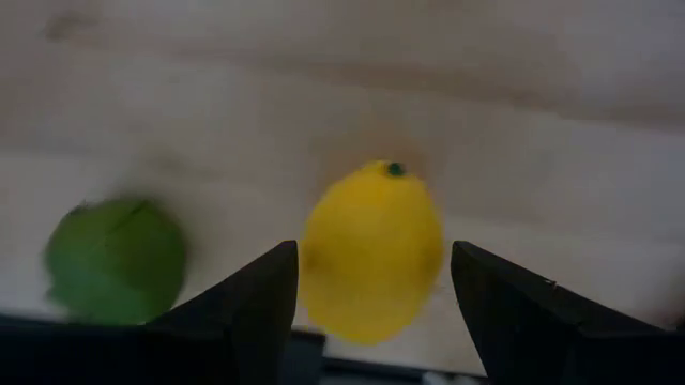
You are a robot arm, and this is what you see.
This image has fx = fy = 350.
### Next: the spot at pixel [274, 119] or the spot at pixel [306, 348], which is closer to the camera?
the spot at pixel [274, 119]

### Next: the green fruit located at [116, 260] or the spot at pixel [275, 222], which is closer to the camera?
the green fruit located at [116, 260]

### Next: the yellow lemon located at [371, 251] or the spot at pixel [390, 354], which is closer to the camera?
the yellow lemon located at [371, 251]

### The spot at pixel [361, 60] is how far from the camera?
11.4 cm

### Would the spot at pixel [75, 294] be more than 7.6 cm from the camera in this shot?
yes

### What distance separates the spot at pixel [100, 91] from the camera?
12.4 cm

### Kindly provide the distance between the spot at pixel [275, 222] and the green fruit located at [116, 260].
6.0 cm

